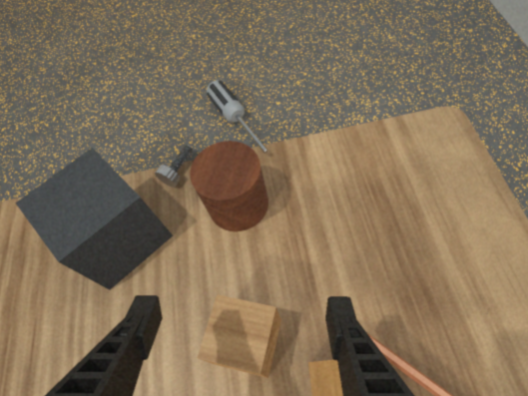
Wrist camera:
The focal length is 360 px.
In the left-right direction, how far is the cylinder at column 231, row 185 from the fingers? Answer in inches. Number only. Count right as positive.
-0.6

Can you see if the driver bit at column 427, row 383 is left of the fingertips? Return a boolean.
false

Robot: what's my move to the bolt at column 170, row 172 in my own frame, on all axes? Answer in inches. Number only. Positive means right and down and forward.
[-2.7, -0.2, 5.9]

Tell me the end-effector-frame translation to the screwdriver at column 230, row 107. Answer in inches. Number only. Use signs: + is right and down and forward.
[-0.9, -1.7, 7.8]

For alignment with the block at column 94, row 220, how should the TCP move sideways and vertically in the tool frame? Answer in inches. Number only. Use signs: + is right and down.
[-3.8, -0.1]

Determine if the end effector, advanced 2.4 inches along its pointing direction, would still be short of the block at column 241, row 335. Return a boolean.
false

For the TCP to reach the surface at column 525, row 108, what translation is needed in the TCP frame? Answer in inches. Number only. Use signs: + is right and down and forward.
[8.8, -1.7, 7.3]

